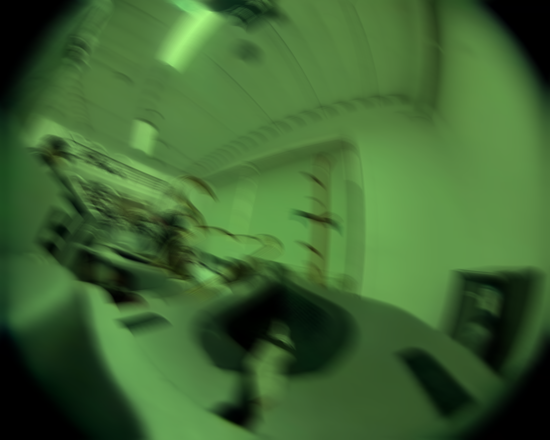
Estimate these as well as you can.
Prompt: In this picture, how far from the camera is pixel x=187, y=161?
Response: 2.95 metres

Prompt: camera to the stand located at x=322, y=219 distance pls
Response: 0.66 metres

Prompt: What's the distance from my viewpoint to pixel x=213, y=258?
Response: 2.57 metres

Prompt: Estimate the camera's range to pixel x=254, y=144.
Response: 2.08 metres

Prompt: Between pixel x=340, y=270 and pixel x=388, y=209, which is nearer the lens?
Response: Pixel x=388, y=209

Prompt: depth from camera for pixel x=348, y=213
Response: 1.28 metres

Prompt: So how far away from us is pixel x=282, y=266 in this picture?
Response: 1.65 metres

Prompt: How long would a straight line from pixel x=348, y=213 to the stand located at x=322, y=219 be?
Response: 0.81 metres

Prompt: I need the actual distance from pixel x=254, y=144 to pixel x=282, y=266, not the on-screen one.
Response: 2.02 metres

